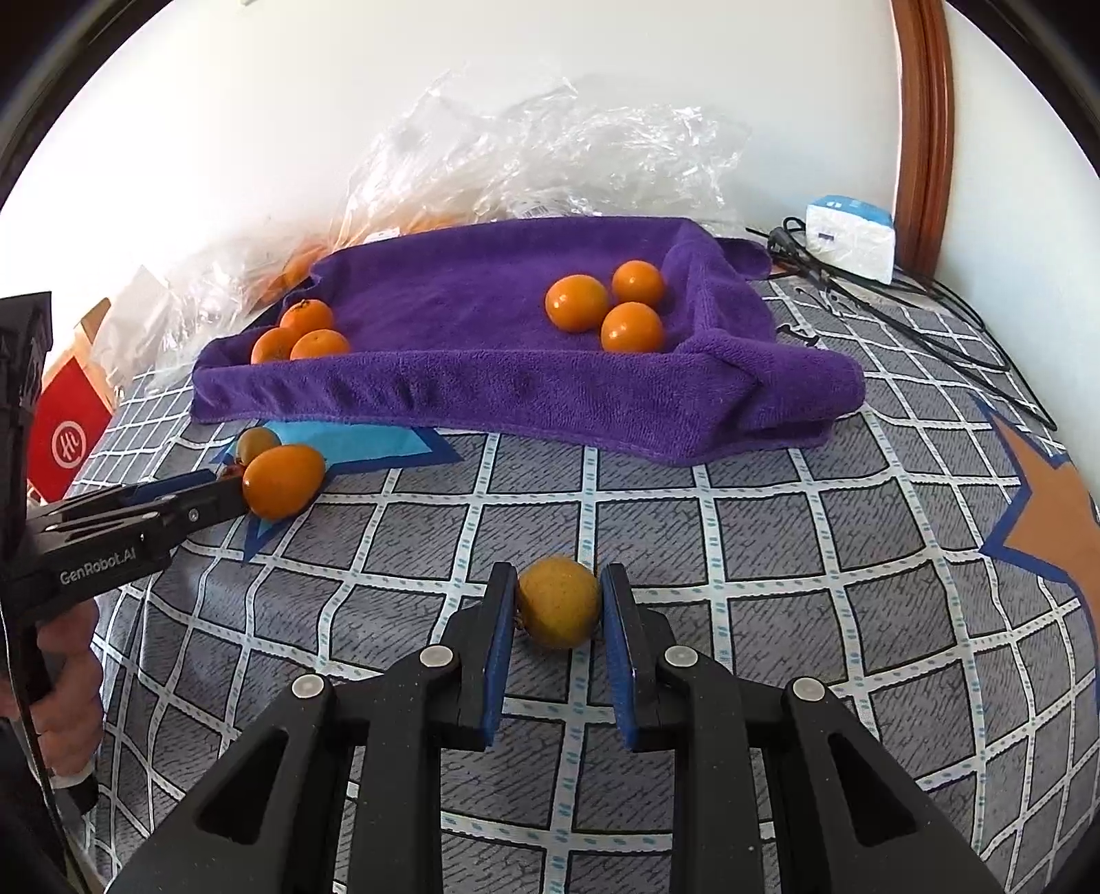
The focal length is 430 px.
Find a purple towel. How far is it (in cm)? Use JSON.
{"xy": [448, 330], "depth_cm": 24.6}
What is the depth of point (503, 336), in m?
0.23
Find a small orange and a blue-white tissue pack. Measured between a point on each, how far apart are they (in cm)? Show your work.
Small orange: at (632, 327), depth ~ 18.3 cm
Blue-white tissue pack: at (850, 234), depth ~ 26.4 cm
Difference in the image plane ~ 26.4 cm
Depth difference = 26.4 - 18.3 = 8.1 cm
Total distance = sqrt(difference in the image plane**2 + depth difference**2) = sqrt(26.4**2 + 8.1**2) = 27.6 cm
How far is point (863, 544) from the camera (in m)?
0.12
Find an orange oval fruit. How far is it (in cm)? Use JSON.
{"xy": [280, 482], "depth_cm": 15.5}
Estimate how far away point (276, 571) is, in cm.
14.0
